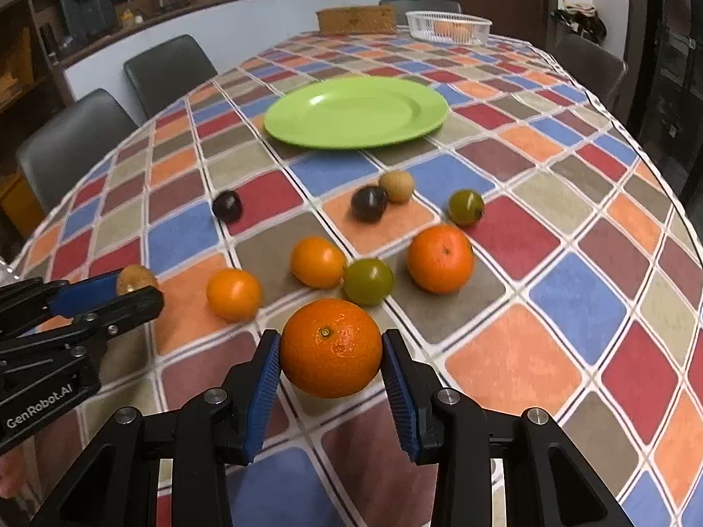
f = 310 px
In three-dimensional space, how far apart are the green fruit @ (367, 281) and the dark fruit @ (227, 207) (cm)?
roughly 13.7 cm
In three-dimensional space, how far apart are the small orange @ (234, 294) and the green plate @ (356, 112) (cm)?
roughly 28.5 cm
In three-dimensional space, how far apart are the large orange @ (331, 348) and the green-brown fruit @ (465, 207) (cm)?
roughly 15.3 cm
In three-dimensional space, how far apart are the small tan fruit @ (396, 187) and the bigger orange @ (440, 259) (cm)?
roughly 8.3 cm
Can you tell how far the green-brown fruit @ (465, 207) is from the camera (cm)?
Approximately 20.4 cm.
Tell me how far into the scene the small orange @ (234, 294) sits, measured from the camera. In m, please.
Somewhere near 0.173 m.
